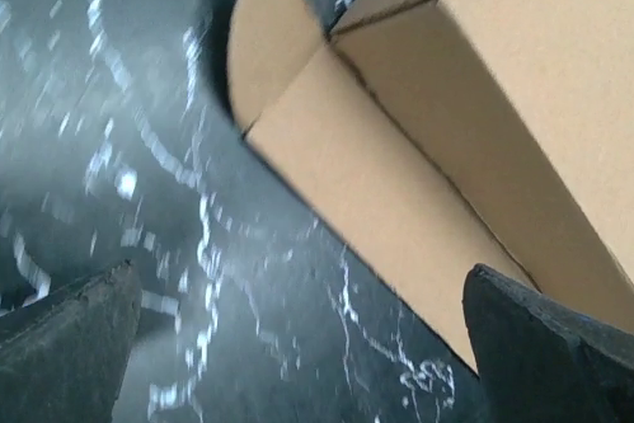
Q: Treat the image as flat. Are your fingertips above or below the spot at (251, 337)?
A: Above
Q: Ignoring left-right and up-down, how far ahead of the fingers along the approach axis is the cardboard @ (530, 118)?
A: About 3.0 in
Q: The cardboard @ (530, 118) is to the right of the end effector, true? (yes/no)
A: Yes
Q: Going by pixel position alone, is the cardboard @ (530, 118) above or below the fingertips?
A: Above
